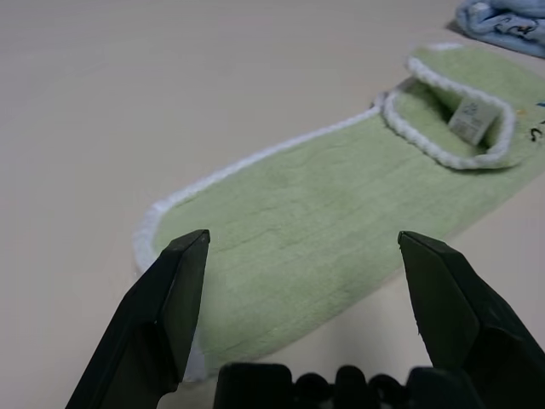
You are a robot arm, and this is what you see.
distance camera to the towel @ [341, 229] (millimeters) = 201
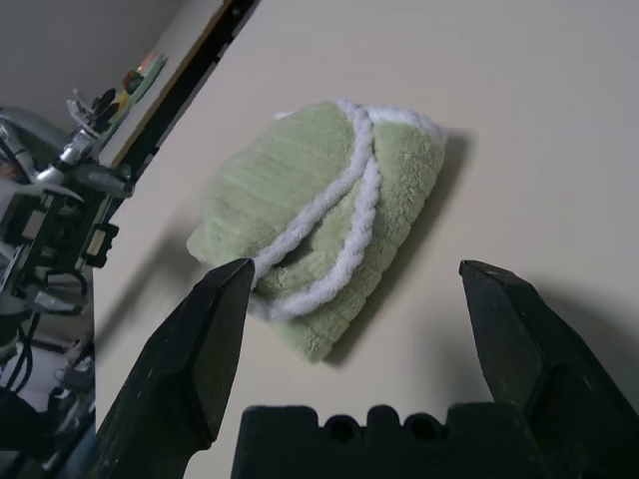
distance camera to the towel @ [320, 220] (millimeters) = 174
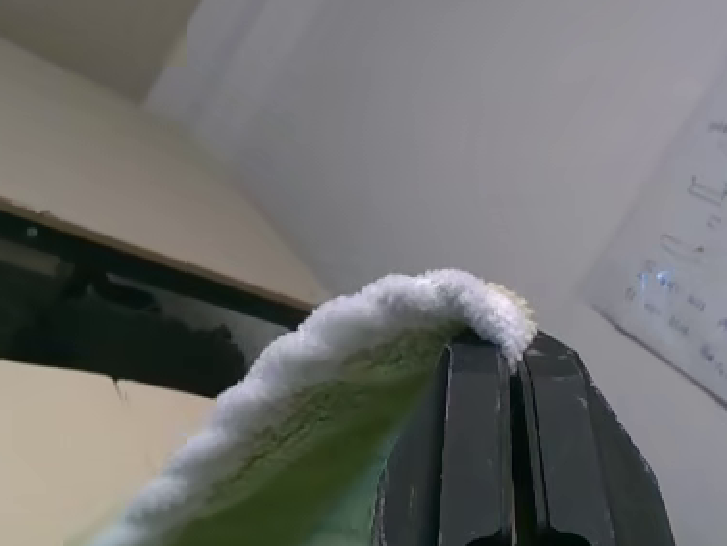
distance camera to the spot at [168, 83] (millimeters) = 2253
